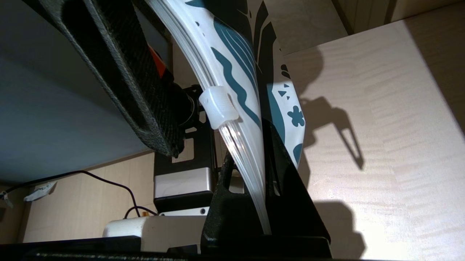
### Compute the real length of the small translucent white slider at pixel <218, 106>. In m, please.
0.012 meters

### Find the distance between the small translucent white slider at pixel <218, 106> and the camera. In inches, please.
2.6 inches

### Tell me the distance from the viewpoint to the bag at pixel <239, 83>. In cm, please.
7.7 centimeters

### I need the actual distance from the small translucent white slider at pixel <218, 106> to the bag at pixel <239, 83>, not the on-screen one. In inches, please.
0.6 inches

